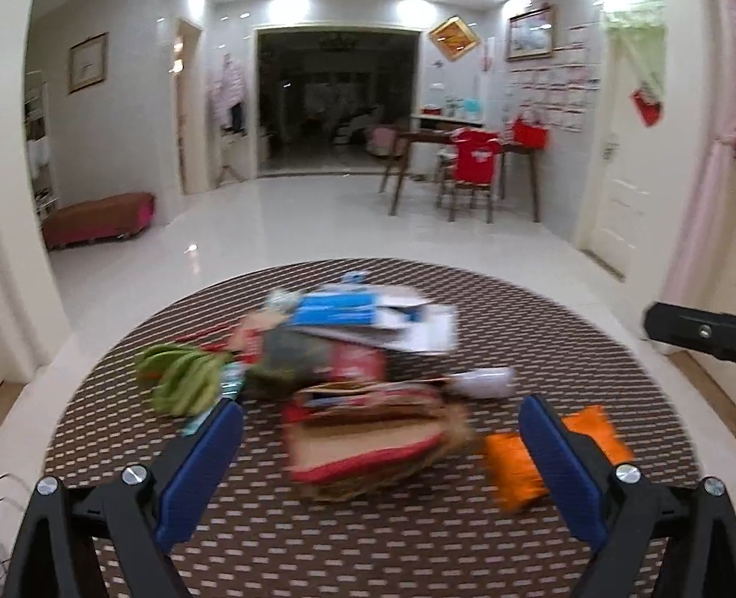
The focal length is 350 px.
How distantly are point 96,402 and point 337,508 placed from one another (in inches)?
9.16

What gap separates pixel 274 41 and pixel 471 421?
526.2 cm

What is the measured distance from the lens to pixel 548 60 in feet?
8.147

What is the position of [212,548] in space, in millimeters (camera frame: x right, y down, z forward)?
(-93, 146, 155)

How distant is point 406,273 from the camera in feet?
1.519

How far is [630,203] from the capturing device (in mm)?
2020

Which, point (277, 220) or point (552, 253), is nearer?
point (552, 253)

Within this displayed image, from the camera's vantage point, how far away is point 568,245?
2.698 meters

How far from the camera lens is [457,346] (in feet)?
1.090

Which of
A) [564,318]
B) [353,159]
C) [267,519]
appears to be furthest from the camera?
[353,159]

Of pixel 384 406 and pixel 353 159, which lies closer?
pixel 384 406

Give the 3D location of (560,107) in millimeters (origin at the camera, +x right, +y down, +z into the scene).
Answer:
(1714, -1733, 2504)

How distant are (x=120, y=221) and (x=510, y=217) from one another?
3638mm

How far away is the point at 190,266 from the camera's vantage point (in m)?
2.101

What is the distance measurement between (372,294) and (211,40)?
473.1 centimetres

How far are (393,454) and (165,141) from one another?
3.469 metres

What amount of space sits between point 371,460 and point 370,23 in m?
4.874

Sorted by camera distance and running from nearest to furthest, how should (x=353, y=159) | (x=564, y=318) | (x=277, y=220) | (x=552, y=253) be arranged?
(x=564, y=318) < (x=552, y=253) < (x=277, y=220) < (x=353, y=159)

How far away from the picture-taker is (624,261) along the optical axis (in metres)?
2.162

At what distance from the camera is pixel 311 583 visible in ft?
0.472

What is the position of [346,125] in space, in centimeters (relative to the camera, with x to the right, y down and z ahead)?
(-33.4, -261.0, 488.3)

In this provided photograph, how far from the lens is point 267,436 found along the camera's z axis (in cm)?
23.2

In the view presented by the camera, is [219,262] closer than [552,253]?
Yes
